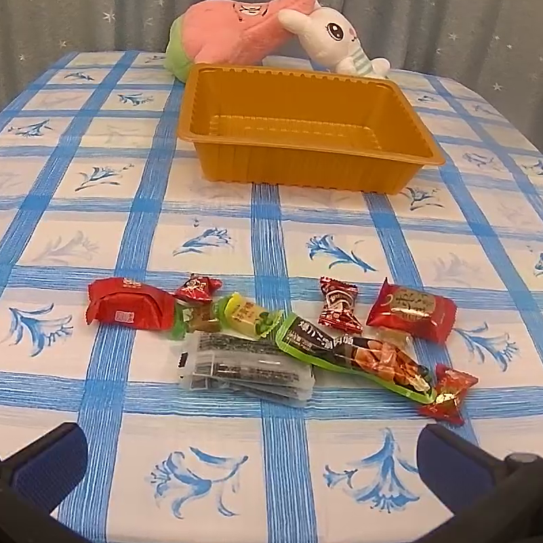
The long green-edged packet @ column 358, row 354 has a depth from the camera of 12.6 inches.
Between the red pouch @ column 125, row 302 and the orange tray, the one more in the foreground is the red pouch.
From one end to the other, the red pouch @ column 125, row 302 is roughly 2.5 inches.
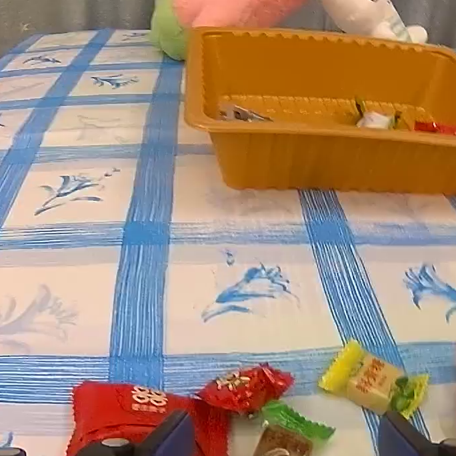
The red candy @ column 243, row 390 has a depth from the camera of 7.8 inches.
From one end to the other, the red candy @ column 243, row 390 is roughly 1.5 inches.
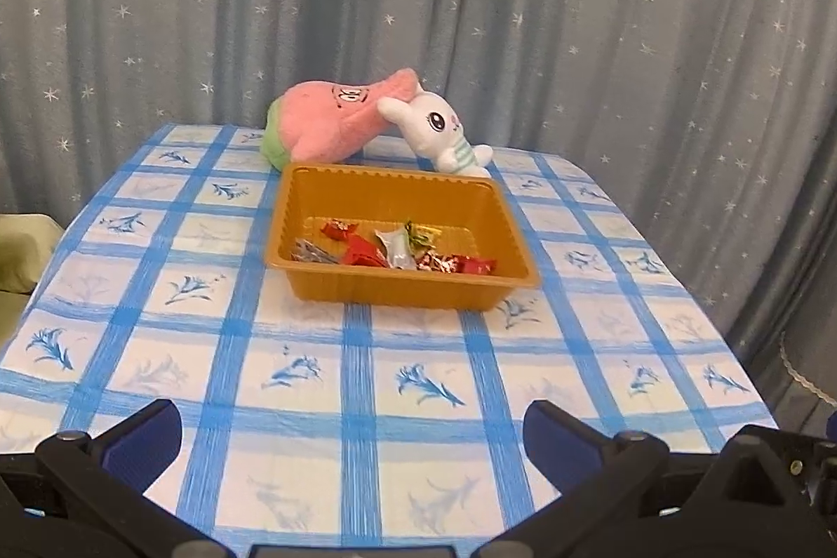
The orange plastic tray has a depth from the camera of 25.8 inches.
